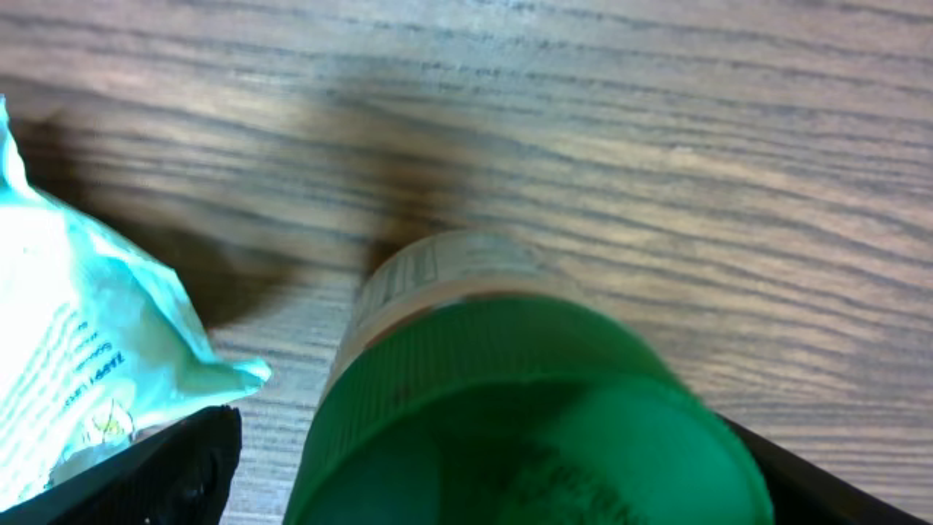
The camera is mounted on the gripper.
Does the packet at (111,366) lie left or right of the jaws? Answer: left
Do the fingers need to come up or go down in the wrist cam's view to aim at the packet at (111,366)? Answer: up
